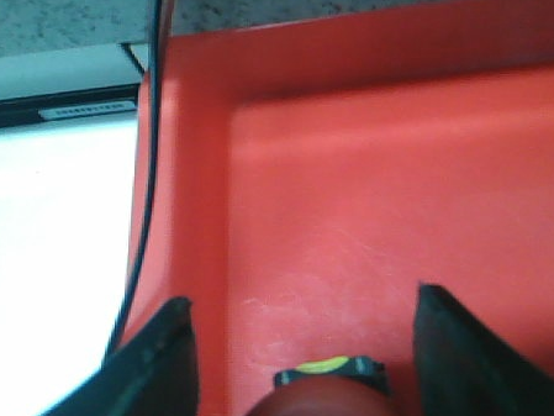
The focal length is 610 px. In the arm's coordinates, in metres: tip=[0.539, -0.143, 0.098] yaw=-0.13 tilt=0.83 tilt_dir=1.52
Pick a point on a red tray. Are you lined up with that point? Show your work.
Red tray: at (454, 143)
Where the gripper would land if lowered vertically: (332, 378)
Offset right in the image ~ 0.044 m
Offset up in the image ~ 0.079 m
Image right, in the arm's axes = (cos(yaw), sin(yaw)) = (cos(-0.13), sin(-0.13)) = (0.992, -0.130)
Image up, in the arm's axes = (-sin(yaw), cos(yaw)) = (0.130, 0.992)
Move = offset right * image right + offset up * image up = 0.044 * (0.992, -0.130) + 0.079 * (0.130, 0.992) = (0.054, 0.073) m
Goal = tip + move = (0.539, -0.143) + (0.054, 0.073) = (0.593, -0.070) m
Length of the move = sqrt(0.054**2 + 0.073**2) = 0.091 m
Lined up (within 0.02 m)? 0.091 >= 0.02, so no
